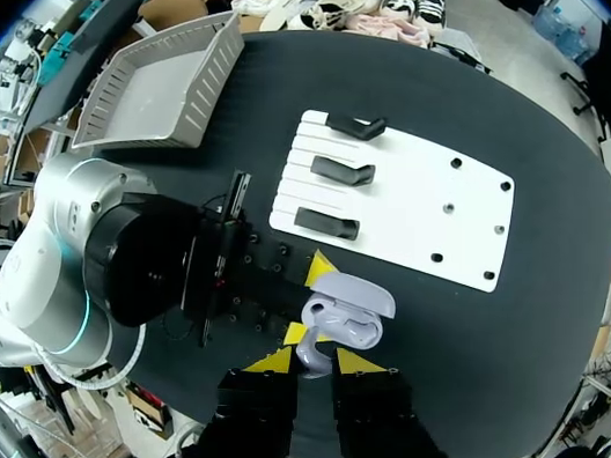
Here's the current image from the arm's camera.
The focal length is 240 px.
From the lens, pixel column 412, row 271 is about 10.4 inches away.
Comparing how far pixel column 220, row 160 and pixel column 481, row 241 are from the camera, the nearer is pixel column 481, row 241.
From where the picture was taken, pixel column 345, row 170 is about 10.0 inches away.
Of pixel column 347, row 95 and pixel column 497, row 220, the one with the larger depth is pixel column 347, row 95.
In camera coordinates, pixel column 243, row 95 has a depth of 12.7 inches.
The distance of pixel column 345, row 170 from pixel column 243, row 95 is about 8.1 inches.
